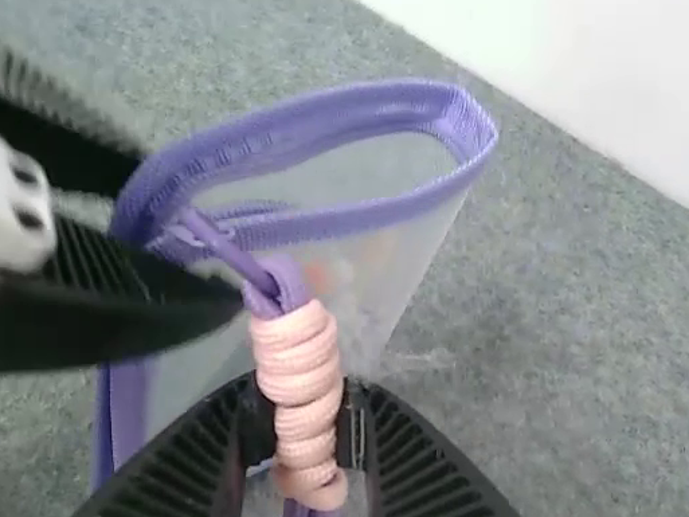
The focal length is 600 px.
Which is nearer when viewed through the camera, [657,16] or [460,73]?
[657,16]

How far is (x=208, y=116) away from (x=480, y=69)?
0.236 m

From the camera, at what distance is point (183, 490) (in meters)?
0.092

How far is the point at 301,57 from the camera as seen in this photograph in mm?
499

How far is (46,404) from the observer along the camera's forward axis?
318 millimetres

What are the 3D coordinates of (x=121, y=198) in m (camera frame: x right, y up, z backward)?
(-0.054, 0.015, -0.149)

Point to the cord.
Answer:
(298, 363)

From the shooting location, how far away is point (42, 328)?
10.0cm

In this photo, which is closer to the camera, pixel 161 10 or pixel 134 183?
pixel 134 183

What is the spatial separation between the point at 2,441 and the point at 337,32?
0.395 meters

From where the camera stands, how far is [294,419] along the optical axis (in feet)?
0.395

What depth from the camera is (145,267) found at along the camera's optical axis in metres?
0.125

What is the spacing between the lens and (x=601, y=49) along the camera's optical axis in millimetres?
458

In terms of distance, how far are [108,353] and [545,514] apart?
0.303 metres

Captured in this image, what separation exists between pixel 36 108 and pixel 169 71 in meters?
0.354

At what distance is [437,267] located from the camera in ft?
1.360

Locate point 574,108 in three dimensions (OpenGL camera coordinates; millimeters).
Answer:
(188, 123, -502)

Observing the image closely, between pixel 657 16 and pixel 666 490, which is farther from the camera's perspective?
pixel 657 16

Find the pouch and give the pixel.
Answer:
[364, 216]
